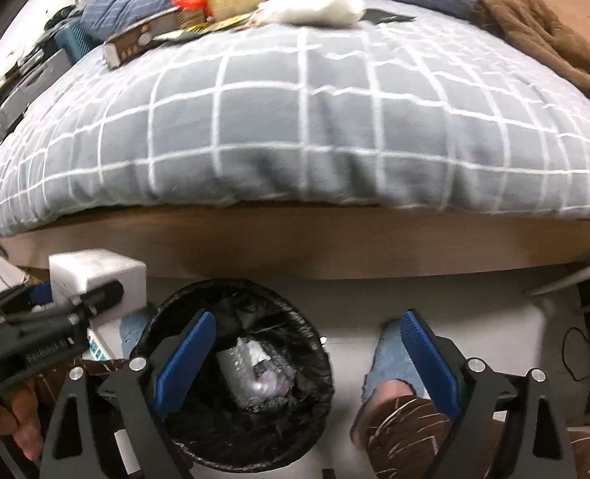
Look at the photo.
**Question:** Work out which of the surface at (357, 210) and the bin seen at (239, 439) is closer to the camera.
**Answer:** the surface at (357, 210)

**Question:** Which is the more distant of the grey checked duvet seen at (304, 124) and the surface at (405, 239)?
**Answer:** the surface at (405, 239)

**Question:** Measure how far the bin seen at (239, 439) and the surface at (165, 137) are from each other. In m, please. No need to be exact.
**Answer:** 0.41 m

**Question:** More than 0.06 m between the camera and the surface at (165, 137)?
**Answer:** yes

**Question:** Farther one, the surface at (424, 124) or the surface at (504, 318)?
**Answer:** the surface at (504, 318)

